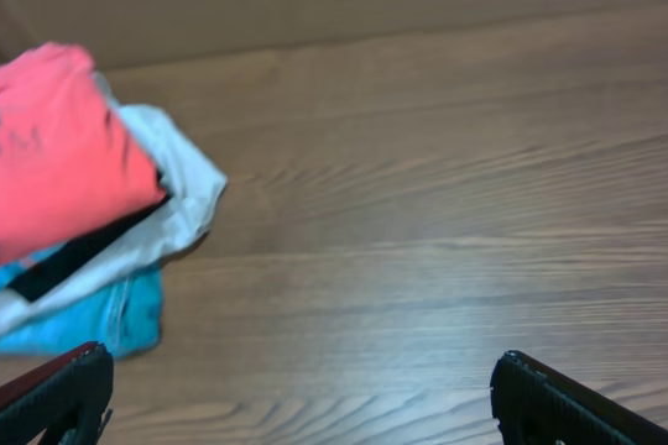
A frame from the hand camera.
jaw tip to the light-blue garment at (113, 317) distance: 15.4 inches
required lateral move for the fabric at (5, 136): left
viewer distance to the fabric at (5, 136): 14.1 inches
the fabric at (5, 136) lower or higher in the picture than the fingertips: higher
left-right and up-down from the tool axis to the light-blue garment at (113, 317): 8.0 inches to the left and 8.0 inches down
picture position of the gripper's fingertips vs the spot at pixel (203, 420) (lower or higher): higher
